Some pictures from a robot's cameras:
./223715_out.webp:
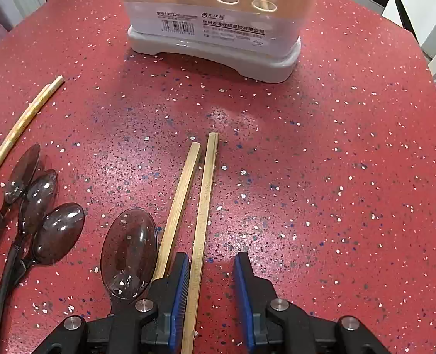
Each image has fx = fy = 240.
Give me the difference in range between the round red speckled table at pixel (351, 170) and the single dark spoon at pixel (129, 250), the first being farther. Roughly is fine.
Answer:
approx. 4 cm
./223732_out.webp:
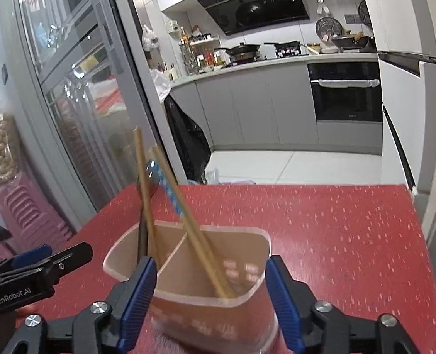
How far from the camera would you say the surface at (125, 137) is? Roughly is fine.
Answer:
approx. 82 cm
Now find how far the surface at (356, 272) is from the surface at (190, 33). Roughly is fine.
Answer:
approx. 271 cm
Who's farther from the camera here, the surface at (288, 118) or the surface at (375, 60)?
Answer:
the surface at (288, 118)
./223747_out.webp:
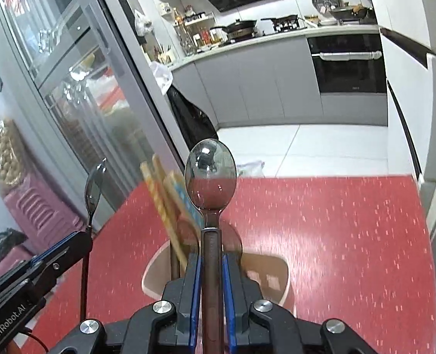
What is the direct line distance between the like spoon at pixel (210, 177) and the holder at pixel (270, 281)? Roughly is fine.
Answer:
approx. 16 cm
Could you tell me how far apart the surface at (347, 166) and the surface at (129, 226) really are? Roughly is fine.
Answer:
approx. 129 cm
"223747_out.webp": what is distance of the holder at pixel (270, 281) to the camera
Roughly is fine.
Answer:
approx. 24 cm
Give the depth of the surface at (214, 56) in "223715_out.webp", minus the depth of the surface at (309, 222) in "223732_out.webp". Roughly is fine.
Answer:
-20 cm
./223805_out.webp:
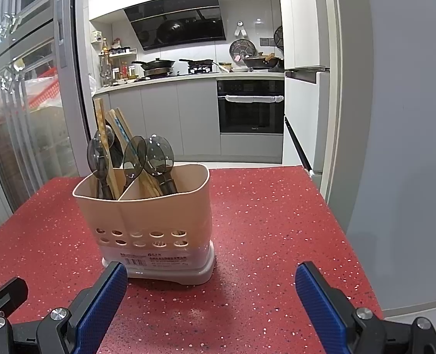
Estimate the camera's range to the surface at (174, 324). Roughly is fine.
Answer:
approx. 22 cm
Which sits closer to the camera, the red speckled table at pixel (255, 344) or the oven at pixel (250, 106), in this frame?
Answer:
the red speckled table
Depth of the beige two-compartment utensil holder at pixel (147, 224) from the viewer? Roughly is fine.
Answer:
approx. 24 cm
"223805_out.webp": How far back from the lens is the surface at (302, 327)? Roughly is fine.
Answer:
approx. 21 cm
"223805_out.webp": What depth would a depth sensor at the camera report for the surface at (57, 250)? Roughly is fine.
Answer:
approx. 33 cm
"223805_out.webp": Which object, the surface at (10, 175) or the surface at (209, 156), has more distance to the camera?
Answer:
the surface at (209, 156)
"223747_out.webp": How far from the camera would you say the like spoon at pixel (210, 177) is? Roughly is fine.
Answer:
approx. 14 cm
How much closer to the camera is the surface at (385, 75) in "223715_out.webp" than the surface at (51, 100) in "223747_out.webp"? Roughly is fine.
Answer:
61 cm
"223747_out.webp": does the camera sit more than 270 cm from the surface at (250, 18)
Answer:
no
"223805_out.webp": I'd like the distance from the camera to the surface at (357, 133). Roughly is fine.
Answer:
approx. 41 cm
